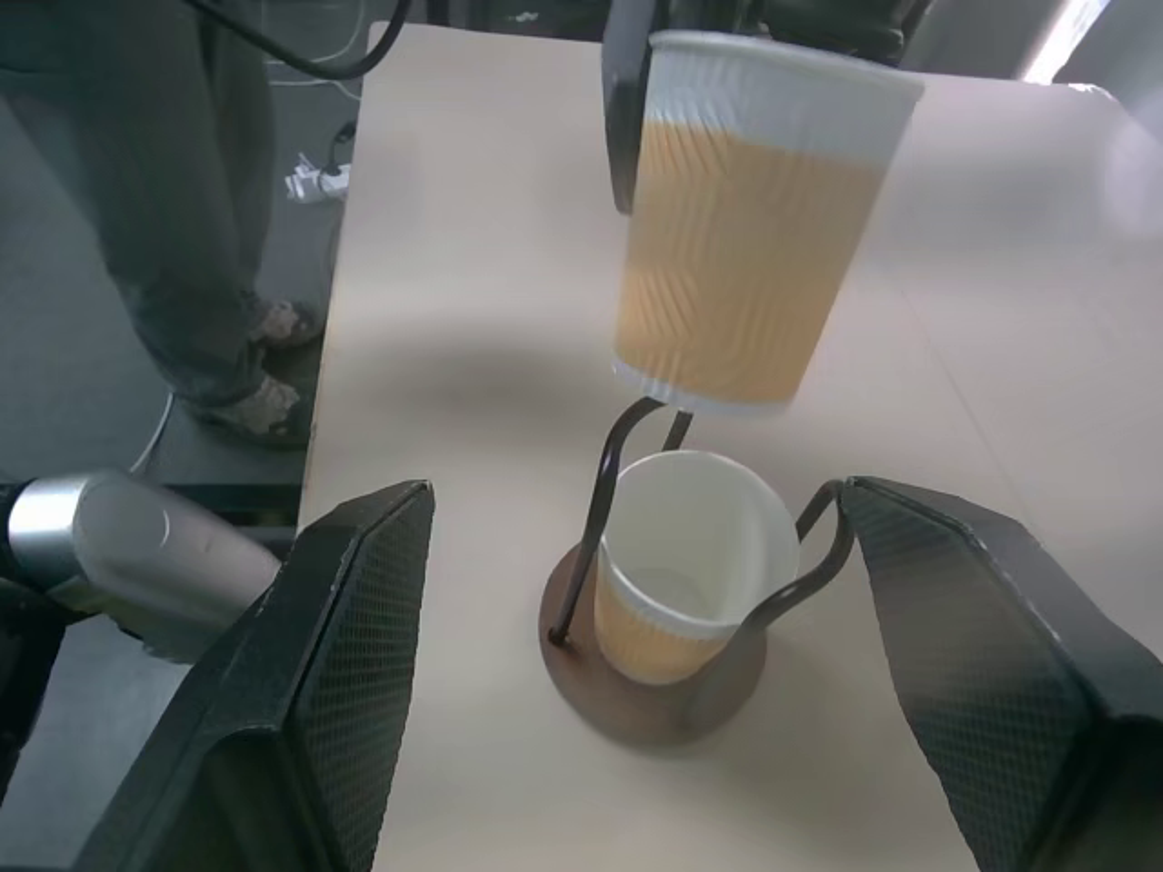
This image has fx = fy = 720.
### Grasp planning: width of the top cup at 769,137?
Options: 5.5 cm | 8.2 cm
5.5 cm

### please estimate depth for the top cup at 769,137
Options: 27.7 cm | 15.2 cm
15.2 cm

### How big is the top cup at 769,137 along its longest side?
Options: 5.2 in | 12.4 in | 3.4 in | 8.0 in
3.4 in

